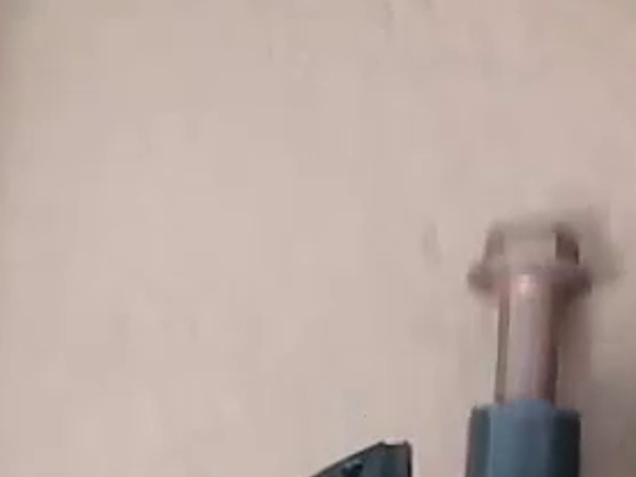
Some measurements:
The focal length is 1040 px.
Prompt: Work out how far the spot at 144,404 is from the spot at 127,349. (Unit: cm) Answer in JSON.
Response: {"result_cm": 1.1}

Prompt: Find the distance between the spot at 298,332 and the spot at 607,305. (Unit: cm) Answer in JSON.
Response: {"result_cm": 5.5}

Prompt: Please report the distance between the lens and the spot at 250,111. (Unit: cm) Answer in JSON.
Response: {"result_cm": 20.4}

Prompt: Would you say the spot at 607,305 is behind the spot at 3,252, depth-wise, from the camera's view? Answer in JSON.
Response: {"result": false}

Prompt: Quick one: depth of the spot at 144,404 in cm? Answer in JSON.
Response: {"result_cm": 18.8}

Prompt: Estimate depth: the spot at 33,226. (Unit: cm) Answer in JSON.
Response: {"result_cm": 20.6}

